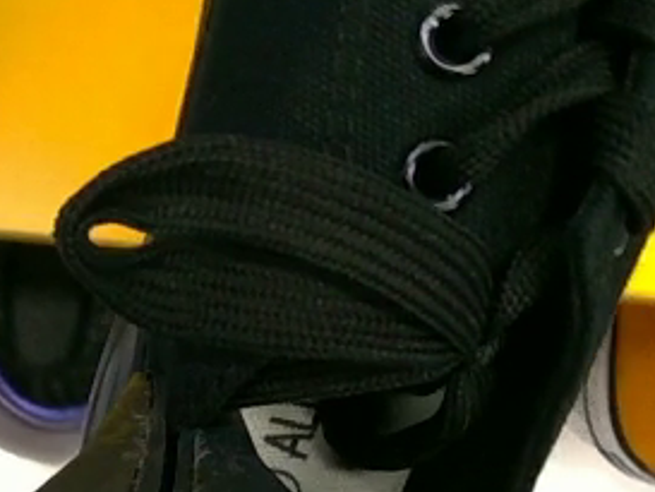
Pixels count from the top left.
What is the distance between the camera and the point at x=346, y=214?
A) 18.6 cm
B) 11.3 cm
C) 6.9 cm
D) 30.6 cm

B

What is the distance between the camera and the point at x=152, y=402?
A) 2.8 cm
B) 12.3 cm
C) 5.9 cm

B

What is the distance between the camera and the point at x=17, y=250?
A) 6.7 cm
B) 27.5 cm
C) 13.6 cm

B

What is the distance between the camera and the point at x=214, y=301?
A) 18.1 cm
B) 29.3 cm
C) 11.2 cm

C

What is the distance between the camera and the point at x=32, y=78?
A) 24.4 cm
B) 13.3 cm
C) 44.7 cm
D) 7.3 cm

A

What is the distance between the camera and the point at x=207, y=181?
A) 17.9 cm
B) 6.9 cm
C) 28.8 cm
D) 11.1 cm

D

